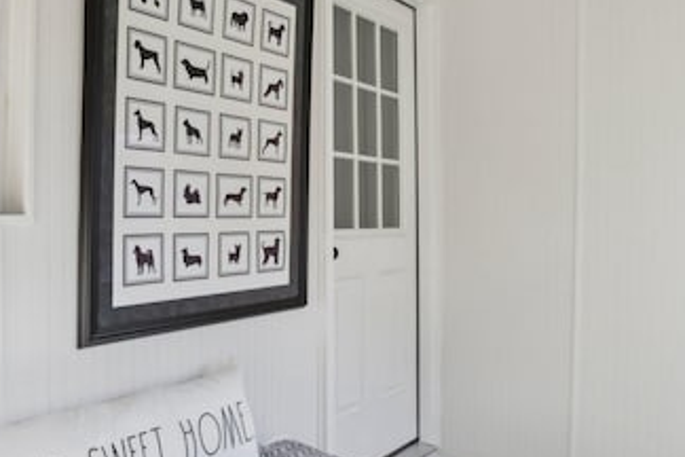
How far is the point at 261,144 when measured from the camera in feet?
6.57

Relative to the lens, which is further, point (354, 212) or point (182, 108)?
point (354, 212)

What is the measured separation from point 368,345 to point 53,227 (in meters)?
1.60

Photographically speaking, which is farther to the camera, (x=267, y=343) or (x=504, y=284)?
(x=504, y=284)

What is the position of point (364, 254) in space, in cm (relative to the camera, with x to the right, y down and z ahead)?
(9, 11, 273)

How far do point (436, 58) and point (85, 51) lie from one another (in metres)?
1.86

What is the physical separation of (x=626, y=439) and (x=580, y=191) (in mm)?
1002

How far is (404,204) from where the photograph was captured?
299 centimetres

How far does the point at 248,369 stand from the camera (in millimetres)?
2008

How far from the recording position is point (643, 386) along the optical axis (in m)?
2.52

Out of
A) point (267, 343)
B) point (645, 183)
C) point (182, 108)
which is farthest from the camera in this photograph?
point (645, 183)

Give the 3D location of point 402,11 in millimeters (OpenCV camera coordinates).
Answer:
(276, -1023, 2954)

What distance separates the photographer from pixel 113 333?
1.58 metres

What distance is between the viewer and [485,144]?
2873mm

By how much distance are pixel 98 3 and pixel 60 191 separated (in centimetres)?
48

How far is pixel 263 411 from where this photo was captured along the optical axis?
2053 mm

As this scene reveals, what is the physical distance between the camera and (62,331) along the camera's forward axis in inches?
58.8

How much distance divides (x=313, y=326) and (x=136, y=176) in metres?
0.93

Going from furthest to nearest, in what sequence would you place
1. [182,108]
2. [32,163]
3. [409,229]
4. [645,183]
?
1. [409,229]
2. [645,183]
3. [182,108]
4. [32,163]

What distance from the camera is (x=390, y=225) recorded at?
2.93 m

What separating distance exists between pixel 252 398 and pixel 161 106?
97 centimetres

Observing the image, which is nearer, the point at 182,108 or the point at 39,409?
the point at 39,409

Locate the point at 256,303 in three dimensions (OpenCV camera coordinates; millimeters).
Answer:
(-283, 244, 2016)
